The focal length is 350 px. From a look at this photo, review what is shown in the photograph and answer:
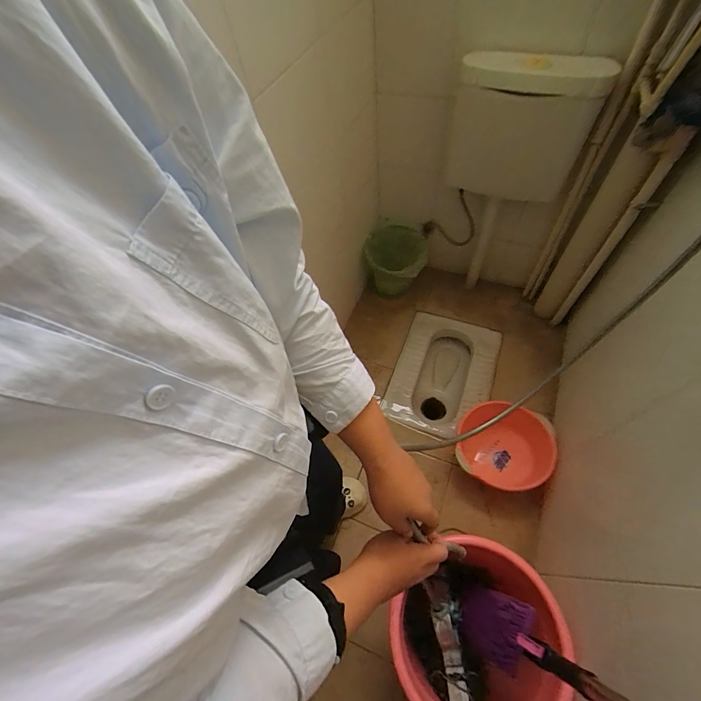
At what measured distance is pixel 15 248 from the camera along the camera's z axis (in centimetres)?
11.8

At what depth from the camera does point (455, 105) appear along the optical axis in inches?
37.36

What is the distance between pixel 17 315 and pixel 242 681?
10.45 inches

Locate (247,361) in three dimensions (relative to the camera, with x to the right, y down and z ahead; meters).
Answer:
(-0.061, 0.006, 0.207)

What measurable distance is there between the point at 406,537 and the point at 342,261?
1.191 metres

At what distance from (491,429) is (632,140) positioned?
0.893 m

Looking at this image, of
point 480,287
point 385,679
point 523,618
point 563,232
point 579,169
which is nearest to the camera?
point 523,618

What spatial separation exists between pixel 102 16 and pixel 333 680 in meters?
1.287

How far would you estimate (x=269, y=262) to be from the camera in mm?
259

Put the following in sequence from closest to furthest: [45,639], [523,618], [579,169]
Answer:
1. [45,639]
2. [523,618]
3. [579,169]

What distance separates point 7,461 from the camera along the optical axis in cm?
12.4

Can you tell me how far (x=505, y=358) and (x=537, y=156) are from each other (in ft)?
2.262

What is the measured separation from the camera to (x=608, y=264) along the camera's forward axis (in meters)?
1.123

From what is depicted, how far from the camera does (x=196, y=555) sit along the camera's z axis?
171 millimetres

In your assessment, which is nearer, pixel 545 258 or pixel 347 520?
pixel 347 520

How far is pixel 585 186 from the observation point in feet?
3.438

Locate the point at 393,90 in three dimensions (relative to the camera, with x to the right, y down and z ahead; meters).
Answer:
(0.129, -0.769, 1.029)

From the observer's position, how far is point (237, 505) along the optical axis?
197mm

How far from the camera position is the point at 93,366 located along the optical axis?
134 millimetres

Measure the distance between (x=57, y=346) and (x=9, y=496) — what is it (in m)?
0.056

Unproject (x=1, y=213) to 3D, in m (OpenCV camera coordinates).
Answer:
(-0.115, -0.045, 0.115)

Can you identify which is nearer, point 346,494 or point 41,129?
point 41,129

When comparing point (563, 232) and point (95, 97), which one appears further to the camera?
point (563, 232)
